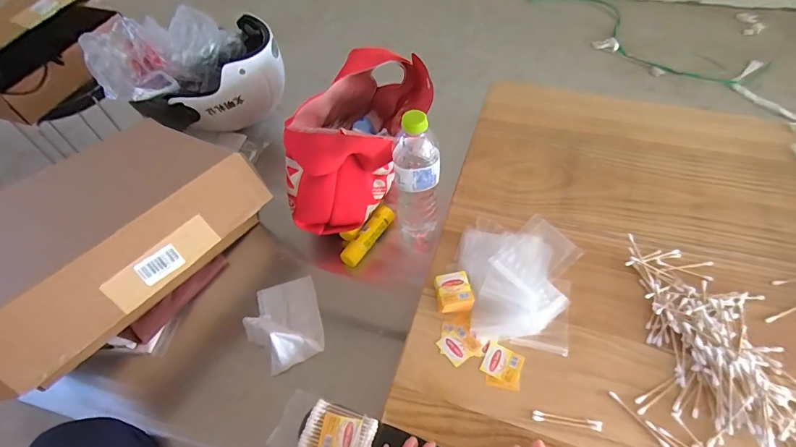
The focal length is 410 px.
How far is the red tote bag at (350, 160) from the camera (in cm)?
62.3
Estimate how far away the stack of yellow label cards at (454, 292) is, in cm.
53.0
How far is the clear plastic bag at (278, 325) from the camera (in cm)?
57.7
